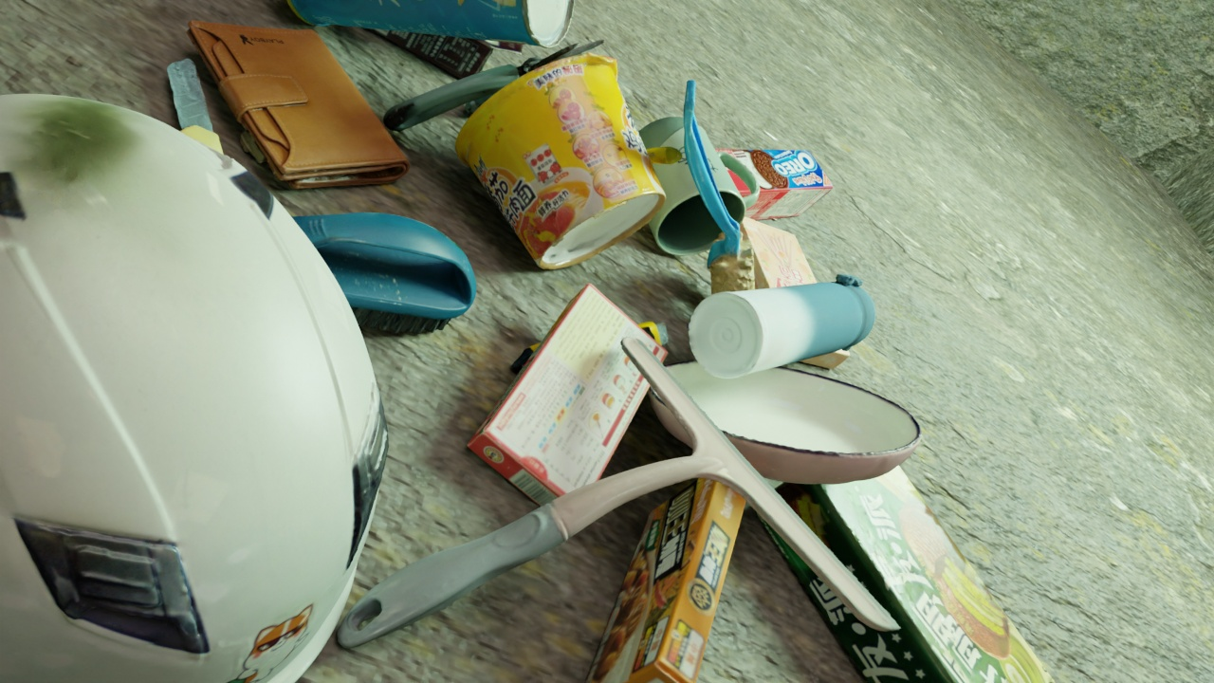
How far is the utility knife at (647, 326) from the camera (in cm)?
63.9
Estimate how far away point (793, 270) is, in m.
0.834
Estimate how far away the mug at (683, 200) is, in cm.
79.0
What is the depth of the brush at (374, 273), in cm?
51.0
